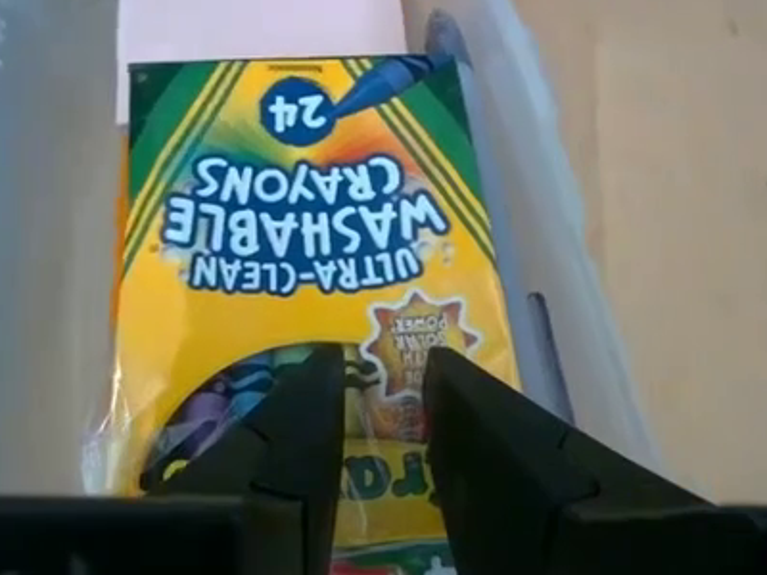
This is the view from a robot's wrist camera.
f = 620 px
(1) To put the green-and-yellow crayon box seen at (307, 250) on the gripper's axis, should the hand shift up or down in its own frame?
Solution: up
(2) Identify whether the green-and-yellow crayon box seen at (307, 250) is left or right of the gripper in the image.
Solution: left
